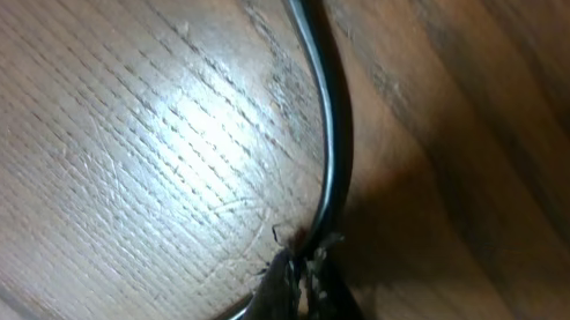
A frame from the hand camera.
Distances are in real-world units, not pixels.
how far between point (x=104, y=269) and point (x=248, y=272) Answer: Just about 5 cm.
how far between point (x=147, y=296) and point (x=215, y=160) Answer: Just about 6 cm.
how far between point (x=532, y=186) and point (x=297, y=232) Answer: Just about 5 cm.
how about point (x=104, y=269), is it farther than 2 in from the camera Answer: yes
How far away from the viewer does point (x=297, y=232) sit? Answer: It's 10 cm away.
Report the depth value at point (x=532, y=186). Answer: Depth: 8 cm.
